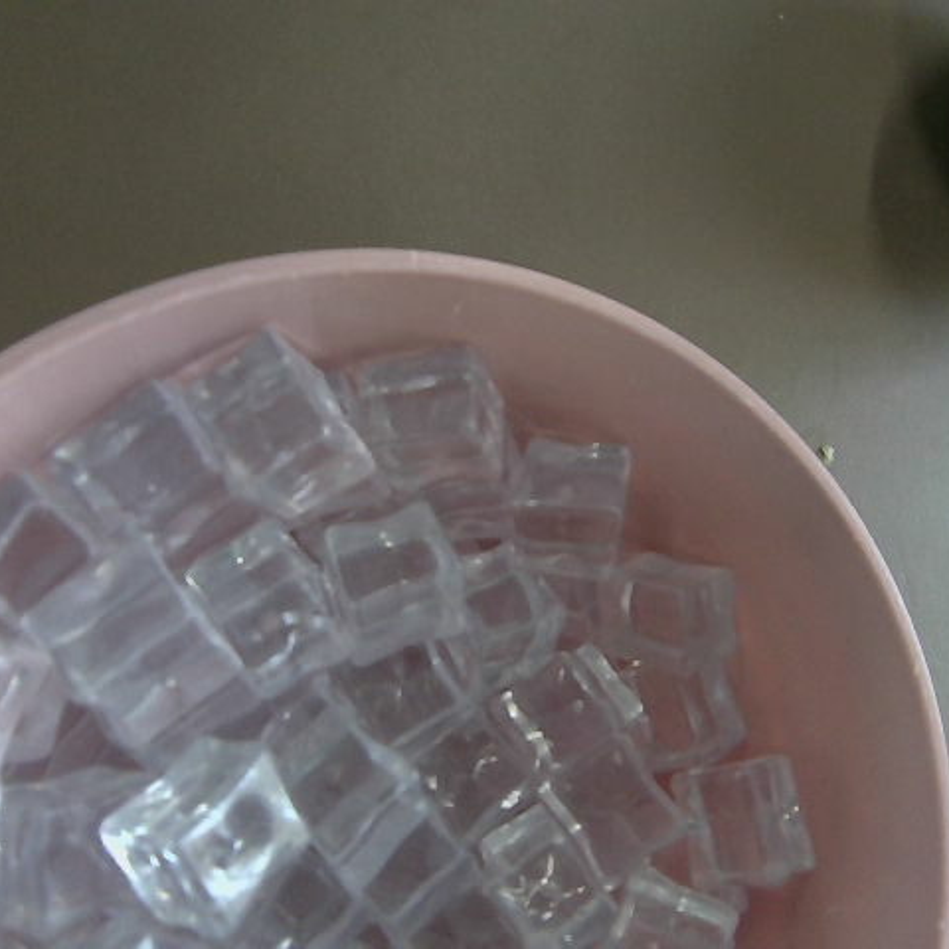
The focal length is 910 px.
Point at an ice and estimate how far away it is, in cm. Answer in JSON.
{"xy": [202, 839], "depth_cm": 16.1}
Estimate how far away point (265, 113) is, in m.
0.24
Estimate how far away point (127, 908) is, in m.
0.16
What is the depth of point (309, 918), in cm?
17.3
